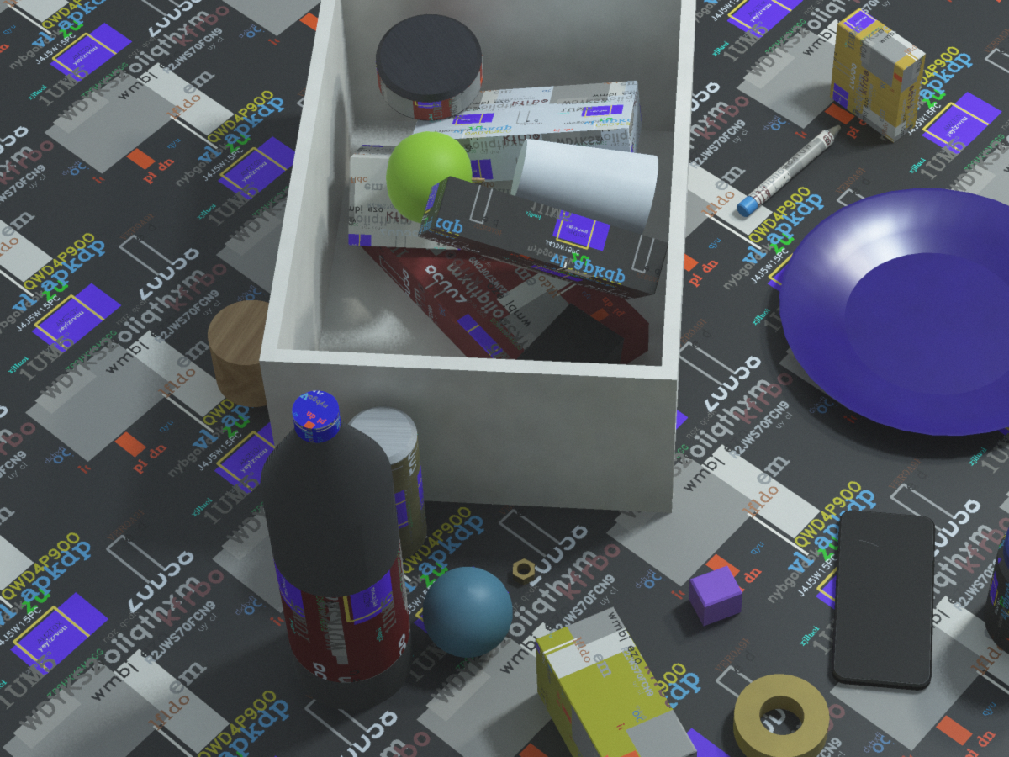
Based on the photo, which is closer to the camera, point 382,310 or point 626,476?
point 626,476

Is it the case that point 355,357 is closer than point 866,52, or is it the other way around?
point 355,357

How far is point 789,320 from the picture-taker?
2.024 meters

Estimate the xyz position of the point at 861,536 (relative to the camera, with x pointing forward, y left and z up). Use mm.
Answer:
(1916, -269, -119)

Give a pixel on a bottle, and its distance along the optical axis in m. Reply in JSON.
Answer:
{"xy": [338, 558], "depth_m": 1.687}

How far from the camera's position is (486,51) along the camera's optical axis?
211.3 centimetres

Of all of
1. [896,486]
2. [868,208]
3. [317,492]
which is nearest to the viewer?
[317,492]

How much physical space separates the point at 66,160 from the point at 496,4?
0.402 metres

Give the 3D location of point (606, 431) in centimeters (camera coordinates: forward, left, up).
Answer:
(186.4, -7.5, -3.9)

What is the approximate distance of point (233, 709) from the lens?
6.078ft

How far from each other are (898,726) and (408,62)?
0.648 metres

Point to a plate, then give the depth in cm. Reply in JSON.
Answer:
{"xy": [906, 309], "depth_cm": 204.9}

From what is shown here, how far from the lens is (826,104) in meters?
2.190

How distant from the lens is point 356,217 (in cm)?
204.3

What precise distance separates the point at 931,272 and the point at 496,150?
372 mm

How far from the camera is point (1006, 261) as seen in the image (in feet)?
6.791

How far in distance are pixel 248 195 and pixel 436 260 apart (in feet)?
0.656

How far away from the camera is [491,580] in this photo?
1843mm

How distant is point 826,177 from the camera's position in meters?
2.141
